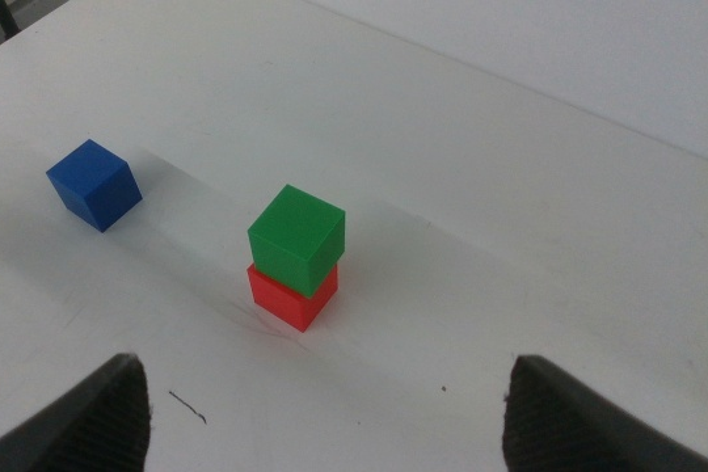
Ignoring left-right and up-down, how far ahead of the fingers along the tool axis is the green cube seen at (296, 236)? about 10.9 in
